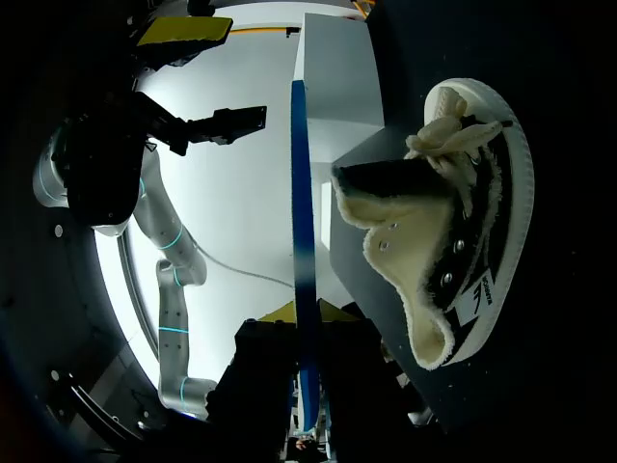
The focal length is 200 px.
the spot at [308, 106] z-depth = 0.9ft
the spot at [231, 76] distance from lens = 4.2ft
distance camera to the spot at [345, 155] = 1.7ft
